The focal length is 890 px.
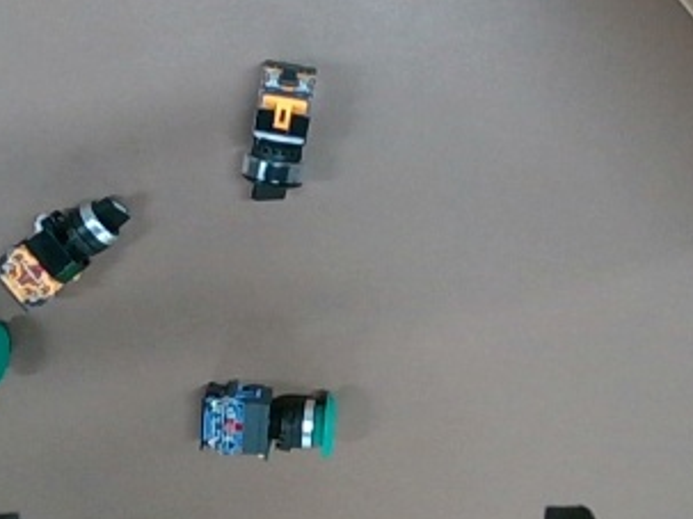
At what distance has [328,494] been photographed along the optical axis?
1.861ft

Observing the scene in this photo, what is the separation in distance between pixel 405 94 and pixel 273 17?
0.087 meters

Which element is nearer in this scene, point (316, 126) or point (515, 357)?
point (316, 126)

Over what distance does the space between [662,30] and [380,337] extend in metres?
0.243

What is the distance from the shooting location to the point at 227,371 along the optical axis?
1.781 ft

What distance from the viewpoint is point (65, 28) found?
48.7cm

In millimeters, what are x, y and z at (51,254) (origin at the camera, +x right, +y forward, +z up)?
(-164, 493, 3)

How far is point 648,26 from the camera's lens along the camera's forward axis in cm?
49.7

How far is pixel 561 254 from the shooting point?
53.1 cm

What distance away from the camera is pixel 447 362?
547mm

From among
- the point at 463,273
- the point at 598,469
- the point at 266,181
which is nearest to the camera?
the point at 266,181

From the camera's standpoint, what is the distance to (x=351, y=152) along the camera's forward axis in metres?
0.511

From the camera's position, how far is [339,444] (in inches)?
21.99

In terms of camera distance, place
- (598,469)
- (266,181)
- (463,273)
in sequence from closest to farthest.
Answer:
(266,181), (463,273), (598,469)

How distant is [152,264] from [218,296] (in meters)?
0.043

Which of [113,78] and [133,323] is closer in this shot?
[113,78]

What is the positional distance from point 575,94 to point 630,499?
263 mm

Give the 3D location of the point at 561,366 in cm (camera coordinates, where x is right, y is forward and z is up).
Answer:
(13.2, 55.0, -6.6)

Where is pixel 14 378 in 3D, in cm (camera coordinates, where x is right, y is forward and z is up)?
(-20.1, 53.9, -7.2)

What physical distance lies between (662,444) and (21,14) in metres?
0.464

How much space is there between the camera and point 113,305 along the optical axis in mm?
530

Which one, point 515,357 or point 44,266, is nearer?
point 44,266

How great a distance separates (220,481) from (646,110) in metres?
0.342
